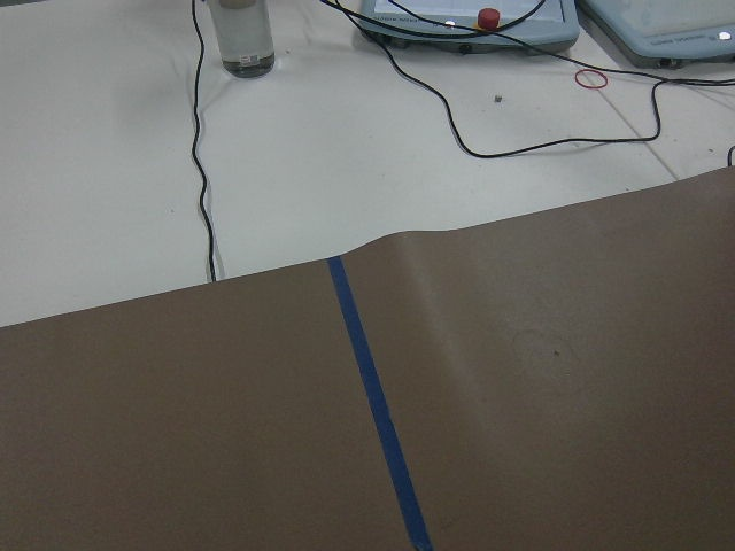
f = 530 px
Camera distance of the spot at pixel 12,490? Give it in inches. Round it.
12 inches
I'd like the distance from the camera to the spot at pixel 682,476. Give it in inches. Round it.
12 inches
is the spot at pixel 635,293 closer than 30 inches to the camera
yes
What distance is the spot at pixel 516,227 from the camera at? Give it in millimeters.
407 millimeters
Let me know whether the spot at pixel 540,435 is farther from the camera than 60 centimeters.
no
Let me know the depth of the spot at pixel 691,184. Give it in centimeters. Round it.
43 centimeters
